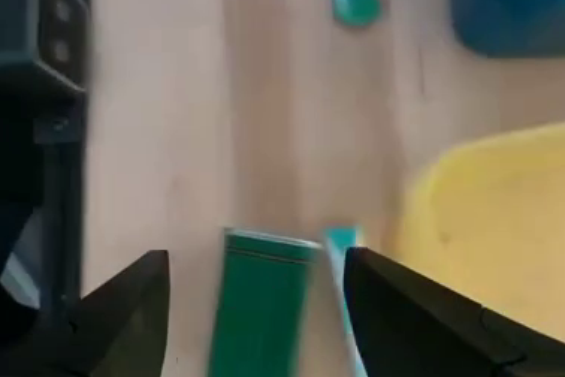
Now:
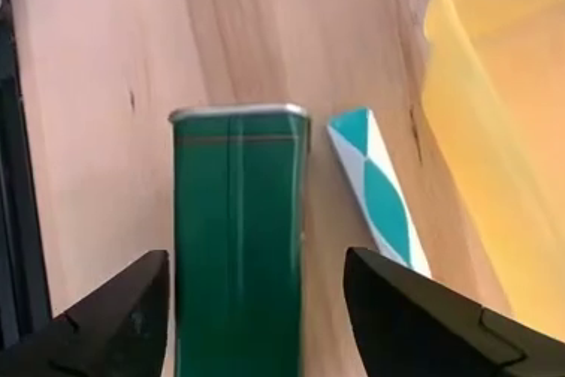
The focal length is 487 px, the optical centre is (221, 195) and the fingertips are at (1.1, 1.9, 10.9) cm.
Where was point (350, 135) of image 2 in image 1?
[339, 242]
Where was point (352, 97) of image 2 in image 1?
[346, 213]
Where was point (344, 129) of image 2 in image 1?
[336, 237]
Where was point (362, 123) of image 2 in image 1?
[352, 238]
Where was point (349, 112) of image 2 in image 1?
[341, 225]
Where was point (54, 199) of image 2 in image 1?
[100, 251]
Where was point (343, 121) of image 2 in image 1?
[336, 231]
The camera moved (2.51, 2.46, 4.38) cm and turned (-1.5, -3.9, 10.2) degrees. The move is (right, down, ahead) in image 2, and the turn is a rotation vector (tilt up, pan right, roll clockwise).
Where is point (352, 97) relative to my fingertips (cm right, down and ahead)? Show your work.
Match in image 1: (346, 213)
Lens distortion: small
With the camera's turn undone = (346, 213) rotated by (1.5, 3.9, -10.2) degrees = (382, 175)
Shift in y = 175 - 97 = 78 px
Pixels from centre = 175 - 195 = -20 px
Depth = (focal length * move down - pixels from centre * move ahead) / shift = (487 * 2.46 - (-20) * 4.38) / 78 = (1198.02 - (-87.6)) / 78 = 1285.62 / 78 = 16.5 cm
Right of the camera = (x - centre x) * depth / focal length = (352 - 221) * 16.5 / 487 = 4.4 cm
Down from the camera = (y - centre y) * depth / focal length = (97 - 195) * 16.5 / 487 = -3.3 cm
From the fingertips = (right, down, depth) - fingertips = (4.4, -3.3, 16.5) - (1.1, 1.9, 10.9) = (3.3, -5.2, 5.6) cm
Between the fingers? no
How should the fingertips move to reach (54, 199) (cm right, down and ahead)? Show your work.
Match in image 1: (100, 251)
Lens distortion: small
With the camera's turn undone = (100, 251) rotated by (1.5, 3.9, -10.2) degrees = (145, 255)
Shift in x = 145 - 54 = 91 px
Pixels from centre = 145 - 221 = -76 px
Depth = (focal length * move right - pixels from centre * move ahead) / shift = (487 * 2.51 - (-76) * 4.38) / 91 = (1222.37 - (-332.88)) / 91 = 1555.25 / 91 = 17.1 cm
Right of the camera = (x - centre x) * depth / focal length = (54 - 221) * 17.1 / 487 = -5.9 cm
Down from the camera = (y - centre y) * depth / focal length = (199 - 195) * 17.1 / 487 = 0.1 cm
From the fingertips = (right, down, depth) - fingertips = (-5.9, 0.1, 17.1) - (1.1, 1.9, 10.9) = (-7.0, -1.8, 6.2) cm
Between the fingers? no
